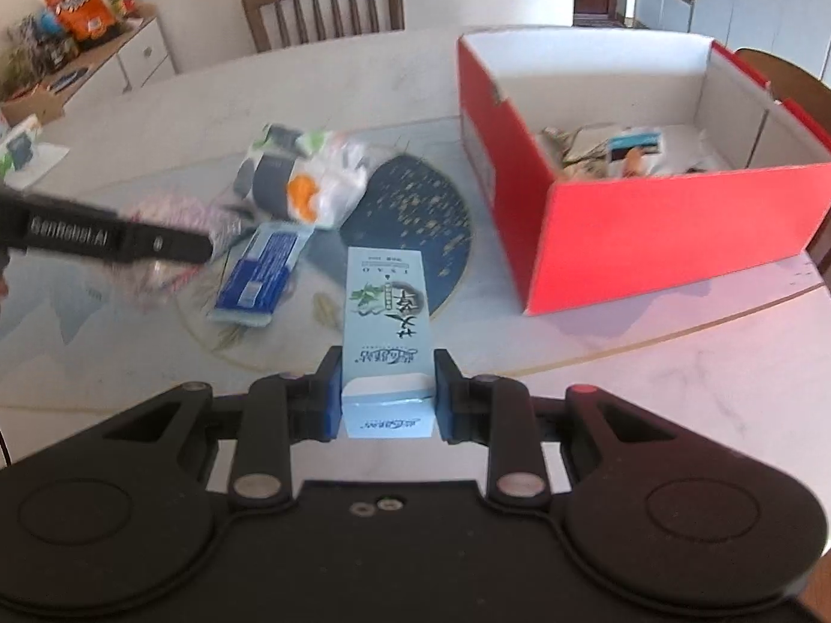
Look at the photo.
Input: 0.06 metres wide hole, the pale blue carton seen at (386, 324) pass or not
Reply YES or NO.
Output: YES.
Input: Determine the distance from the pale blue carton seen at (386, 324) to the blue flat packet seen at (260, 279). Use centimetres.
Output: Approx. 19.0 centimetres.
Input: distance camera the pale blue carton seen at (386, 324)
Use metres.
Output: Approx. 0.143 metres.
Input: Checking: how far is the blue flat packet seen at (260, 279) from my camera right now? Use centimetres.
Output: Approx. 30.9 centimetres.
